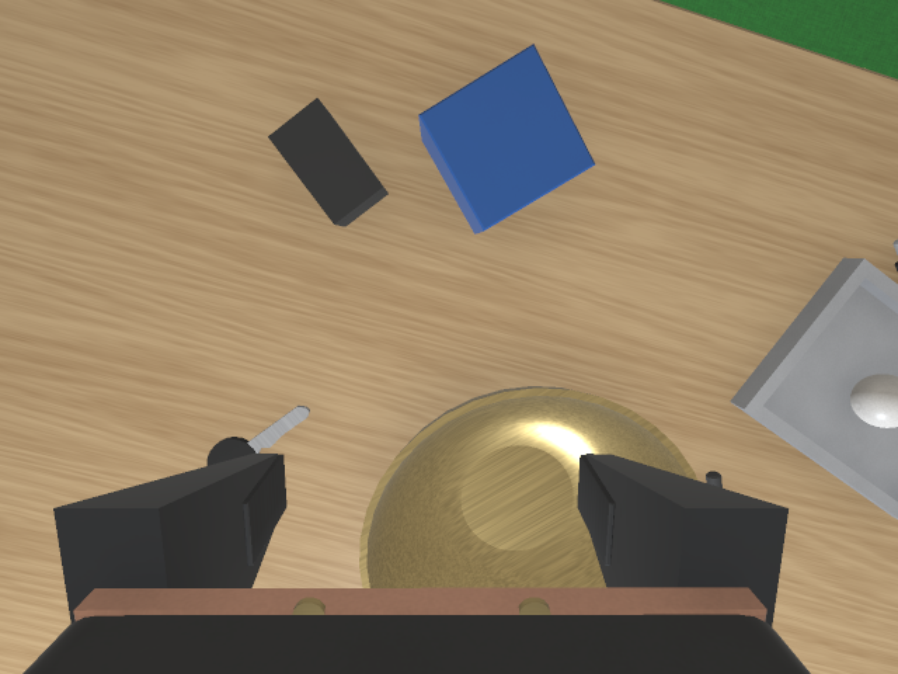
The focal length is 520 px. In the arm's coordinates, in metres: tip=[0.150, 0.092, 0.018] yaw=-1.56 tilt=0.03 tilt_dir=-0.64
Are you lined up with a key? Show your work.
Key: at (258, 441)
Spot straight below the gripper: (433, 379)
Error right in the image ~ -0.084 m
Error up in the image ~ -0.030 m
Image right, in the arm's axes = (cos(yaw), sin(yaw)) = (cos(-1.56), sin(-1.56)) = (0.011, -1.000)
Image up, in the arm's axes = (-sin(yaw), cos(yaw)) = (1.000, 0.011)
Move = error right * image right + error up * image up = -0.084 * (0.011, -1.000) + (-0.030) * (1.000, 0.011) = (-0.031, 0.084) m
Goal = tip + move = (0.150, 0.092) + (-0.031, 0.084) = (0.119, 0.176) m
Length of the move = sqrt((-0.031)**2 + 0.084**2) = 0.090 m
Lined up (within 0.02 m)? 0.090 >= 0.02, so no
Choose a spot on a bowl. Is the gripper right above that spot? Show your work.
Bowl: at (501, 493)
Spot straight below the gripper: (433, 379)
Error right in the image ~ 0.033 m
Error up in the image ~ -0.056 m
Image right, in the arm's axes = (cos(yaw), sin(yaw)) = (cos(-1.56), sin(-1.56)) = (0.011, -1.000)
Image up, in the arm's axes = (-sin(yaw), cos(yaw)) = (1.000, 0.011)
Move = error right * image right + error up * image up = 0.033 * (0.011, -1.000) + (-0.056) * (1.000, 0.011) = (-0.056, -0.034) m
Goal = tip + move = (0.150, 0.092) + (-0.056, -0.034) = (0.094, 0.058) m
Length of the move = sqrt((-0.056)**2 + (-0.034)**2) = 0.066 m
Lined up (within 0.02 m)? 0.066 >= 0.02, so no
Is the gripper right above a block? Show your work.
Block: at (329, 164)
Spot straight below the gripper: (433, 379)
Error right in the image ~ -0.042 m
Error up in the image ~ 0.095 m
Image right, in the arm's axes = (cos(yaw), sin(yaw)) = (cos(-1.56), sin(-1.56)) = (0.011, -1.000)
Image up, in the arm's axes = (-sin(yaw), cos(yaw)) = (1.000, 0.011)
Move = error right * image right + error up * image up = -0.042 * (0.011, -1.000) + 0.095 * (1.000, 0.011) = (0.095, 0.043) m
Goal = tip + move = (0.150, 0.092) + (0.095, 0.043) = (0.245, 0.135) m
Length of the move = sqrt(0.095**2 + 0.043**2) = 0.104 m
Lined up (within 0.02 m)? 0.104 >= 0.02, so no
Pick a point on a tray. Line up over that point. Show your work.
Tray: at (827, 375)
Spot straight below the gripper: (433, 379)
Error right in the image ~ 0.190 m
Error up in the image ~ 0.003 m
Image right, in the arm's axes = (cos(yaw), sin(yaw)) = (cos(-1.56), sin(-1.56)) = (0.011, -1.000)
Image up, in the arm's axes = (-sin(yaw), cos(yaw)) = (1.000, 0.011)
Move = error right * image right + error up * image up = 0.190 * (0.011, -1.000) + 0.003 * (1.000, 0.011) = (0.005, -0.190) m
Goal = tip + move = (0.150, 0.092) + (0.005, -0.190) = (0.155, -0.098) m
Length of the move = sqrt(0.005**2 + (-0.190)**2) = 0.190 m
Lined up before the move (within 0.02 m)? 0.190 >= 0.02, so no
